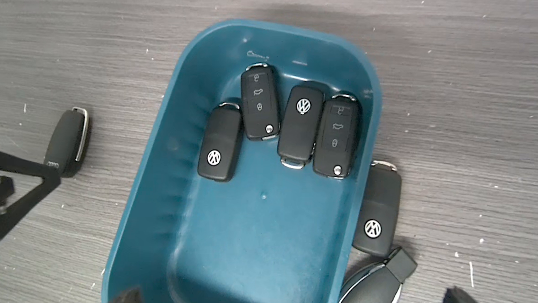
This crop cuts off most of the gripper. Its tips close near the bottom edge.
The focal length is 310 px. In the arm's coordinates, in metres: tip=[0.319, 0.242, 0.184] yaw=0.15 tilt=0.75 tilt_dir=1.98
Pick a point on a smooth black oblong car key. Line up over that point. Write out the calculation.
Smooth black oblong car key: pixel (379, 208)
Spot straight below the gripper: (342, 256)
Gap right in the image ≈ 0.025 m
Gap up in the image ≈ 0.029 m
Image right, in the arm's axes = (cos(yaw), sin(yaw)) = (cos(0.15), sin(0.15)) = (0.989, 0.149)
Image up, in the arm's axes = (-sin(yaw), cos(yaw)) = (-0.149, 0.989)
Move = gap right × image right + gap up × image up = 0.025 × (0.989, 0.149) + 0.029 × (-0.149, 0.989) = (0.020, 0.032) m
Goal = tip + move = (0.319, 0.242) + (0.020, 0.032) = (0.339, 0.274) m
Distance to move = √(0.020² + 0.032²) = 0.038 m
Lined up to begin with (within 0.02 m)? 0.038 ≥ 0.02, so no
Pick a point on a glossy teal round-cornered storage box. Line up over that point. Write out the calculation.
Glossy teal round-cornered storage box: pixel (233, 254)
Spot straight below the gripper: (342, 256)
Gap right in the image ≈ -0.105 m
Gap up in the image ≈ -0.009 m
Image right, in the arm's axes = (cos(yaw), sin(yaw)) = (cos(0.15), sin(0.15)) = (0.989, 0.149)
Image up, in the arm's axes = (-sin(yaw), cos(yaw)) = (-0.149, 0.989)
Move = gap right × image right + gap up × image up = -0.105 × (0.989, 0.149) + (-0.009) × (-0.149, 0.989) = (-0.103, -0.025) m
Goal = tip + move = (0.319, 0.242) + (-0.103, -0.025) = (0.216, 0.217) m
Distance to move = √((-0.103)² + (-0.025)²) = 0.106 m
Lined up to begin with (within 0.02 m)? 0.106 ≥ 0.02, so no
